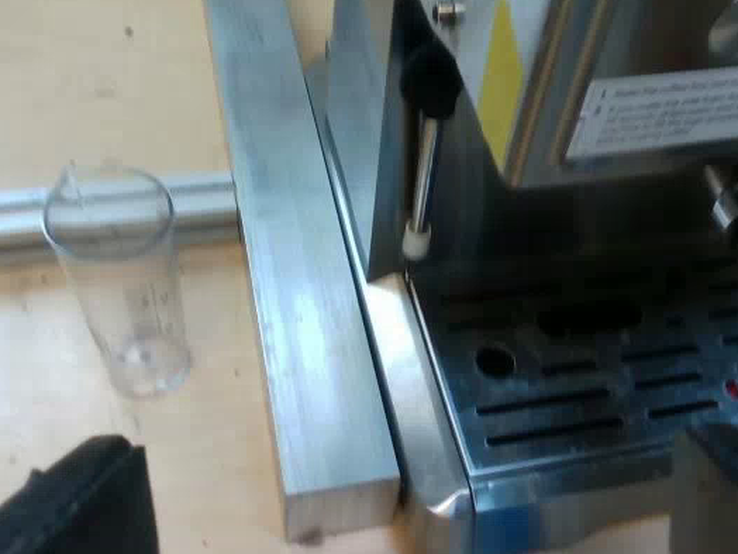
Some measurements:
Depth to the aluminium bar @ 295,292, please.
0.421 m or so.
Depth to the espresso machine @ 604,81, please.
0.204 m or so.
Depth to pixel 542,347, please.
0.404 m or so.
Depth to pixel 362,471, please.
0.365 m or so.
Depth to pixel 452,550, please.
0.370 m or so.
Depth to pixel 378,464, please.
0.367 m or so.
